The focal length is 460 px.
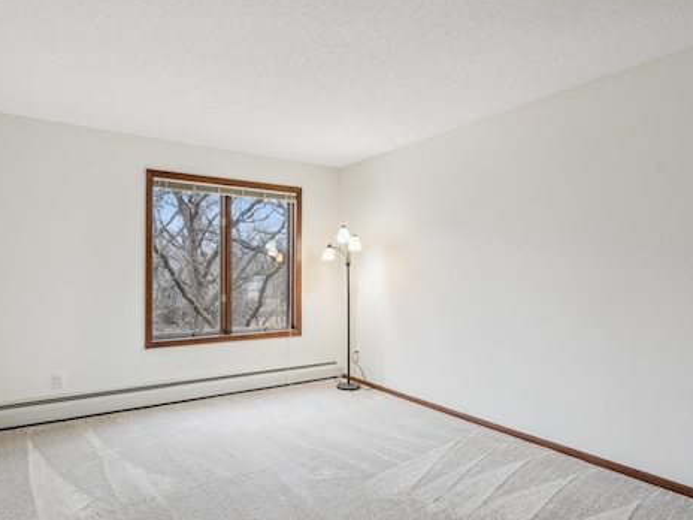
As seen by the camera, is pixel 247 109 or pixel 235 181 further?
pixel 235 181

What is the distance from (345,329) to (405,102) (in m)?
2.76

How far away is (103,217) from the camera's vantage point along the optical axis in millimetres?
3961

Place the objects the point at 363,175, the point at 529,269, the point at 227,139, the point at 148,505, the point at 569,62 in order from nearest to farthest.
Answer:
the point at 148,505, the point at 569,62, the point at 529,269, the point at 227,139, the point at 363,175

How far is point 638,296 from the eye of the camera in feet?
9.52

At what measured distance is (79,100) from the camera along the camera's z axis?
3.34m

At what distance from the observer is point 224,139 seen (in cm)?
432

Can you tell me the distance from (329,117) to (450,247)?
4.97ft

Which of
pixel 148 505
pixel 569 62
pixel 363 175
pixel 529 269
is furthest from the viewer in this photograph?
pixel 363 175

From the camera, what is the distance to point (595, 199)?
312 centimetres

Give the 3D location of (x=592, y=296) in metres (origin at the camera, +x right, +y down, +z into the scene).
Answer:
(1.62, 0.25, 3.13)

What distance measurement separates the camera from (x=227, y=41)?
2.55 meters

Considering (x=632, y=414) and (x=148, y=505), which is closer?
(x=148, y=505)

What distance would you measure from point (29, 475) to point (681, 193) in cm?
419

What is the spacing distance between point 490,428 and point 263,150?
332 cm

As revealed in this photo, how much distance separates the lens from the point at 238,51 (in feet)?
8.75

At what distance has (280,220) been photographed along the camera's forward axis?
515 cm

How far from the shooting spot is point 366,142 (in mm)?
4446

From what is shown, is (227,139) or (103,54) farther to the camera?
(227,139)

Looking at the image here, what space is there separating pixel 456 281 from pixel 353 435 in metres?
1.56

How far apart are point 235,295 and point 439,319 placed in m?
2.11

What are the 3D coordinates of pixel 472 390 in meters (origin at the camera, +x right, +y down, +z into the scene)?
(1.05, 1.10, 3.88)

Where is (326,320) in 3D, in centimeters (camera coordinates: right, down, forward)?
(-24, 70, 530)
